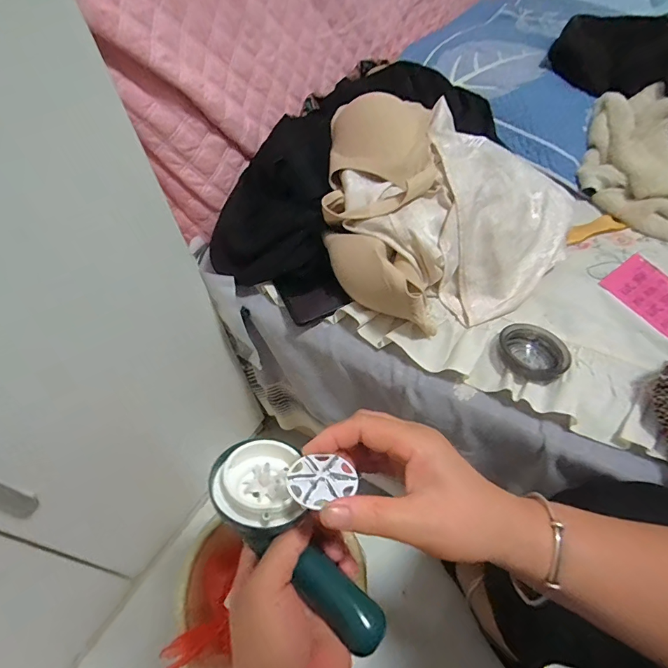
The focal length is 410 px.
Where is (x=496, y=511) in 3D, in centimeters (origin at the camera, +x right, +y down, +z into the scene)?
(9.8, 10.7, 24.8)

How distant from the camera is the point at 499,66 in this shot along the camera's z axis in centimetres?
75.9

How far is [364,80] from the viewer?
0.74 meters

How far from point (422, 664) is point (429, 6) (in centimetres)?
131.2

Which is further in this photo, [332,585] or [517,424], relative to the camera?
[517,424]

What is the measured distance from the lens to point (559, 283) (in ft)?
1.75

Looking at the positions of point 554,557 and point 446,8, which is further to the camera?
point 446,8

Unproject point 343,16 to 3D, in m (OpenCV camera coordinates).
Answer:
(0.016, -0.545, 0.707)

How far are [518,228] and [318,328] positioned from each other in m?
0.27

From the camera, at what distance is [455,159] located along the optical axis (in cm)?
49.3

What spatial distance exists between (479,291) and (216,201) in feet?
1.23

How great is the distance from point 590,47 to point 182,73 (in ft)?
2.50

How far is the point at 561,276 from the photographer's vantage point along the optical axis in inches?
21.24

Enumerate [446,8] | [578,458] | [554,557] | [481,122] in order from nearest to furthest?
[554,557], [578,458], [481,122], [446,8]

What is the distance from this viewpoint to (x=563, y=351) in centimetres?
45.3

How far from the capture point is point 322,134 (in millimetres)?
608

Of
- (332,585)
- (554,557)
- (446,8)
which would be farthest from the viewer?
(446,8)

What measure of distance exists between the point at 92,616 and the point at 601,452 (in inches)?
31.72

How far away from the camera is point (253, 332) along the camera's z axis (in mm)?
584

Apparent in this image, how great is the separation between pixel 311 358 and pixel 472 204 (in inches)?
10.70

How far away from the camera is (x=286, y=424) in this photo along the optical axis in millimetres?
746

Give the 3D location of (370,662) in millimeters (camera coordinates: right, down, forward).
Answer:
(58, 525, 659)

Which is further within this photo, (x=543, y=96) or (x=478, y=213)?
(x=543, y=96)
